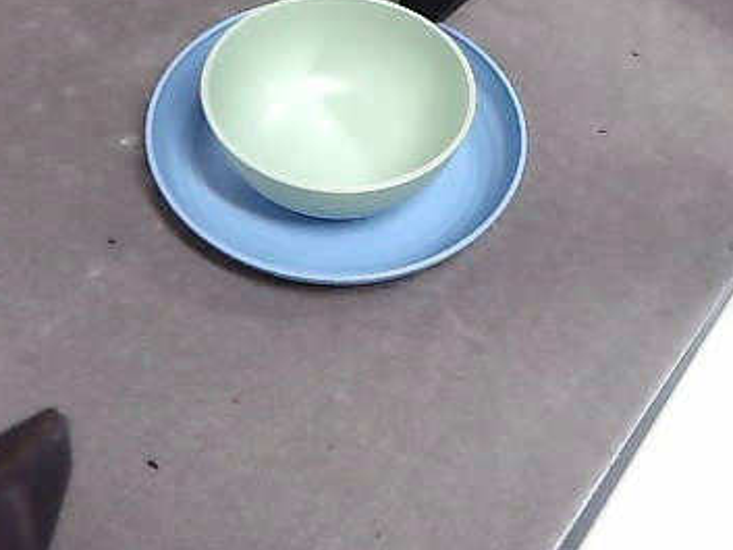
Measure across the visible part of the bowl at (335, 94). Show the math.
Physical span ≈ 13.7 cm
Edges: (202, 105), (474, 105)
Span in the image = 474 − 202 = 272 px
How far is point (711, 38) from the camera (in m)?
0.640
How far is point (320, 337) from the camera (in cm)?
44.8
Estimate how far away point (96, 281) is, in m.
0.453
